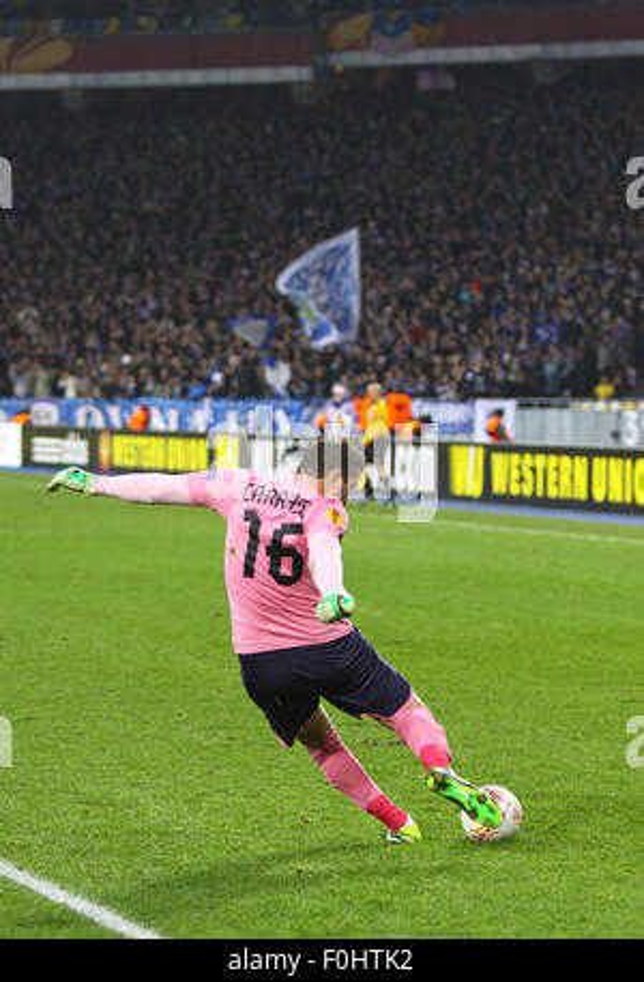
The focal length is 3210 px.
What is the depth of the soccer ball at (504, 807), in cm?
1457.0
